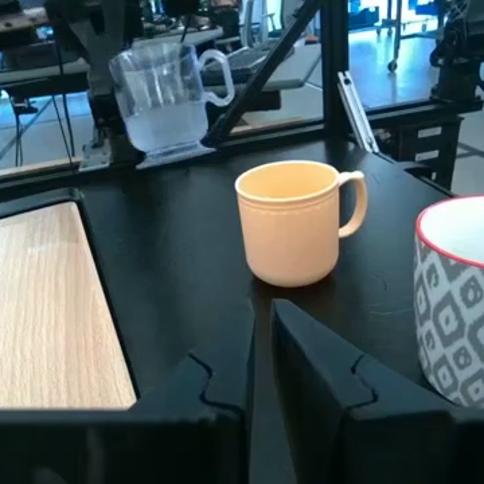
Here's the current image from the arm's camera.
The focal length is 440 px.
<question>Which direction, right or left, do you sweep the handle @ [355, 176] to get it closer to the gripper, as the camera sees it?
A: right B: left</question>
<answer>B</answer>
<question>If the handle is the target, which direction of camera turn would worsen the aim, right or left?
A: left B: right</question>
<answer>A</answer>
